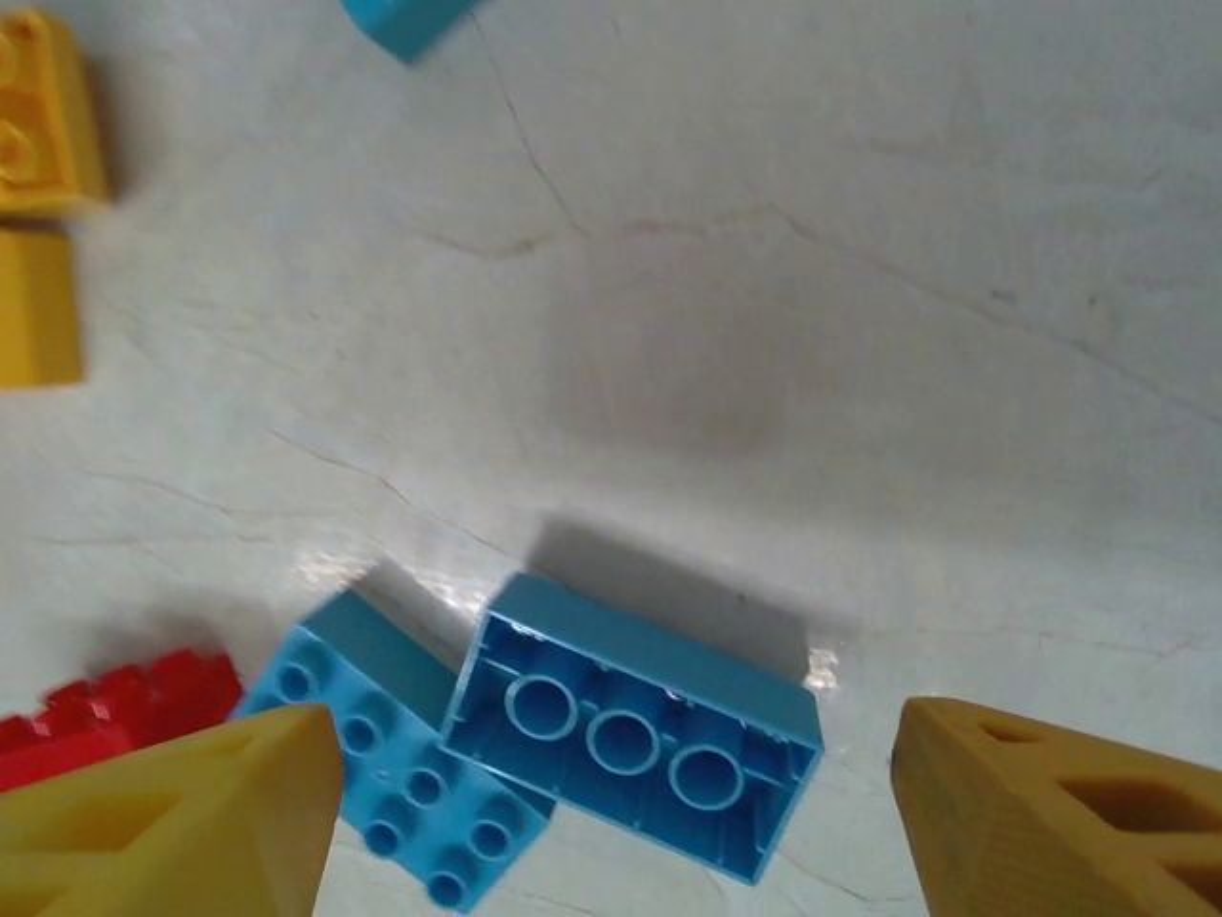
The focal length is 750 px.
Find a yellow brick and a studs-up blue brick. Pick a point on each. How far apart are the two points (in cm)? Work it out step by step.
Yellow brick: pixel (41, 342), depth: about 15.5 cm
Studs-up blue brick: pixel (426, 810), depth: about 14.9 cm
Difference in the image plane: about 12.5 cm
Depth difference = 15.5 - 14.9 = 0.6 cm
Distance = sqrt(difference in the image plane^2 + depth difference^2) = sqrt(12.5^2 + 0.6^2) = 12.5 cm
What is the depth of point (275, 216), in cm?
15.0
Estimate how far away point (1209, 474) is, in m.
0.128
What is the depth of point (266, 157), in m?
0.148
